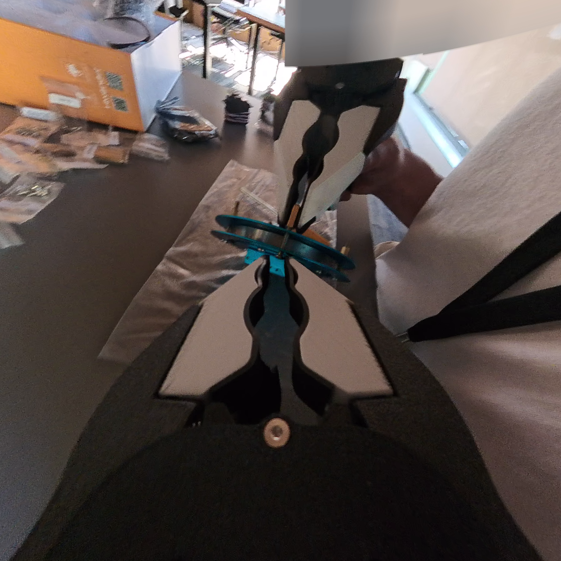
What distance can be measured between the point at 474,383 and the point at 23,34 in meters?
0.540

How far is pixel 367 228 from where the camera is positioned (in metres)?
0.352

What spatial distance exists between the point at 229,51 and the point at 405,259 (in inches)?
187.03

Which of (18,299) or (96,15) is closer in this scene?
(18,299)

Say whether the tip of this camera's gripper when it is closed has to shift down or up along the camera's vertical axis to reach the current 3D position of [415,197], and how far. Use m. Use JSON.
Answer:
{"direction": "up", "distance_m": 0.083}

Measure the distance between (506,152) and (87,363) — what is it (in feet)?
1.197

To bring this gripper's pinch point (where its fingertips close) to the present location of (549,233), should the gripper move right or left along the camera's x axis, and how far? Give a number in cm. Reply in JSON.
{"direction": "right", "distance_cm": 17.2}

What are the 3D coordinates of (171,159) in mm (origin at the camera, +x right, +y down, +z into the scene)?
(-149, -166, 322)

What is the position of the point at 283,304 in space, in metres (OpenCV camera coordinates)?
(0.003, 0.023, 0.228)

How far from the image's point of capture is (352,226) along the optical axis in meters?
0.344

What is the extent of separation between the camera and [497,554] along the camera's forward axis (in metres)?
0.037

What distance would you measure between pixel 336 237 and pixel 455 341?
18.0 centimetres

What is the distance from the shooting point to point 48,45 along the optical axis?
0.261 meters

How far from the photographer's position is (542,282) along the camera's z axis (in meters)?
0.150

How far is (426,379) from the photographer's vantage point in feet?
0.219

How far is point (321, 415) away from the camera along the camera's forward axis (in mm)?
77

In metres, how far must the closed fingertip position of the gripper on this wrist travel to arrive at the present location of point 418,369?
0.101

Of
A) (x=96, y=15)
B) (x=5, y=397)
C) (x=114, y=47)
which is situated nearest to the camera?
(x=5, y=397)

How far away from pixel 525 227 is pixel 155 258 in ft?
0.989

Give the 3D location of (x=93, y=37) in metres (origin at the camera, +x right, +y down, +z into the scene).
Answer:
(-0.284, -0.370, 0.358)

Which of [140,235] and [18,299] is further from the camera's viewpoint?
[140,235]

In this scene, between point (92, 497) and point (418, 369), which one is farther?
point (418, 369)

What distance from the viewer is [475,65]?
2497 millimetres

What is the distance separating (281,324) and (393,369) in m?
0.150

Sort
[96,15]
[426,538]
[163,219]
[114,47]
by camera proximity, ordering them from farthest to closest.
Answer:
[96,15], [114,47], [163,219], [426,538]

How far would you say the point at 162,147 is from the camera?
1.089 ft

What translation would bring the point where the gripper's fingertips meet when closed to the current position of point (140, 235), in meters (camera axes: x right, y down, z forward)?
(-0.139, -0.030, 0.080)
